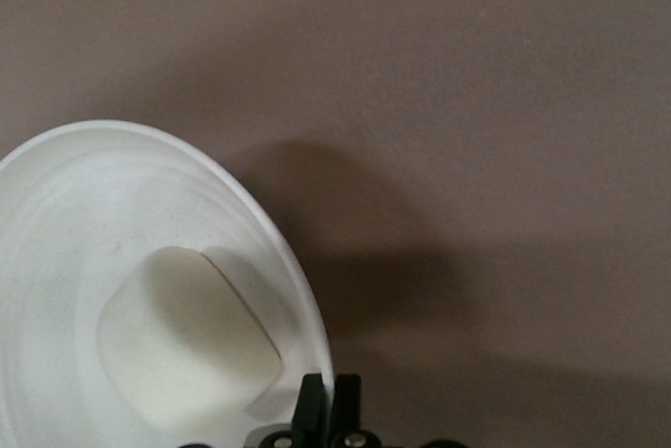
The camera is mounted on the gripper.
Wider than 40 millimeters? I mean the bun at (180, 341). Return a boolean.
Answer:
True
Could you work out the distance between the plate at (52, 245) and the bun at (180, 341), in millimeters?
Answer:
72
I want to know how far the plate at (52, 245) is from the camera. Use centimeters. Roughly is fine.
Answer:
21
